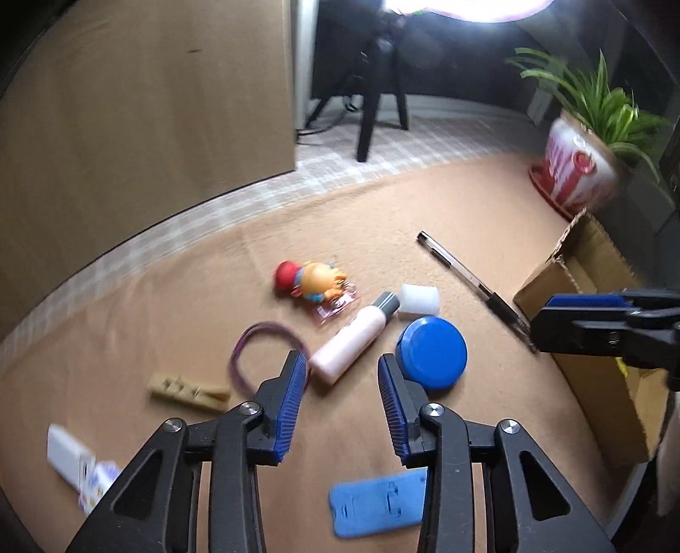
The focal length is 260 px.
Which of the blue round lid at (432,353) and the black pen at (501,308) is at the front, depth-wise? the blue round lid
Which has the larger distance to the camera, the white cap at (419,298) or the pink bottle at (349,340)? the white cap
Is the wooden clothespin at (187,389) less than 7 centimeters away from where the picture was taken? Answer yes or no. no
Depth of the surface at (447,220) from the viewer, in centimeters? around 25.9 centimeters
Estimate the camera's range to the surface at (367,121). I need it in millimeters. around 277 millimeters
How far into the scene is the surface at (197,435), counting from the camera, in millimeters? around 66 millimeters
